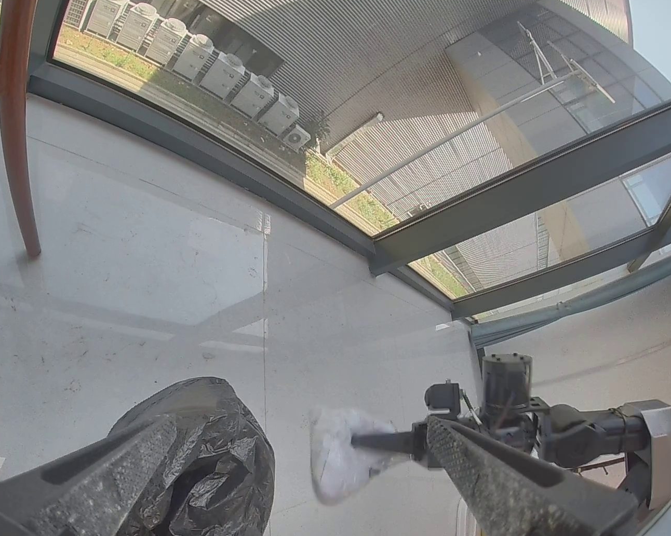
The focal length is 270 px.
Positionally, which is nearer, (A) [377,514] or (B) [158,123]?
(B) [158,123]

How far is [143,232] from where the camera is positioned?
497 millimetres

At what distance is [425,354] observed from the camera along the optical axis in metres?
1.55

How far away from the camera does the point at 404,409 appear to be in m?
1.15

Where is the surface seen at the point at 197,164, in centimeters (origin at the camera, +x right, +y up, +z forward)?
(-38.3, 30.5, 68.4)

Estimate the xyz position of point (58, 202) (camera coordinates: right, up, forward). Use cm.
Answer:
(-53.7, 14.8, 35.7)

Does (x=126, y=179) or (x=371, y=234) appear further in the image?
(x=371, y=234)

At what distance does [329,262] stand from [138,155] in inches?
28.82

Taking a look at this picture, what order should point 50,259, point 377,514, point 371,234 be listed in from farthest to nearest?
point 371,234 > point 377,514 > point 50,259

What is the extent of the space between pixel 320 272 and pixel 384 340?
0.46 m

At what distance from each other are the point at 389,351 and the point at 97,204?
1.19 meters

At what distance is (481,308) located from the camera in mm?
2210

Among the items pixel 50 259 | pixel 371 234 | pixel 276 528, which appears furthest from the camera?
pixel 371 234

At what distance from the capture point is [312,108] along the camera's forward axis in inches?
30.31

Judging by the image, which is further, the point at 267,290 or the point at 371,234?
the point at 371,234

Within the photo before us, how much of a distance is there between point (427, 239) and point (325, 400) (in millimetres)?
782

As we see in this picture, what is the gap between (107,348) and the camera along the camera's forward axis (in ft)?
1.20

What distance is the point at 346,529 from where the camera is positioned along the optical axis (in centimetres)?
63.3

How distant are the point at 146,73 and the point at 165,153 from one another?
0.24 meters

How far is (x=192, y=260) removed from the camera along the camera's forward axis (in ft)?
1.90

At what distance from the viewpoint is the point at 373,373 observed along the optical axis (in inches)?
40.60

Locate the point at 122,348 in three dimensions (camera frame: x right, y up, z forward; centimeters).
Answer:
(-39.2, -14.6, 39.0)

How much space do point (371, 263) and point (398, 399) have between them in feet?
2.10
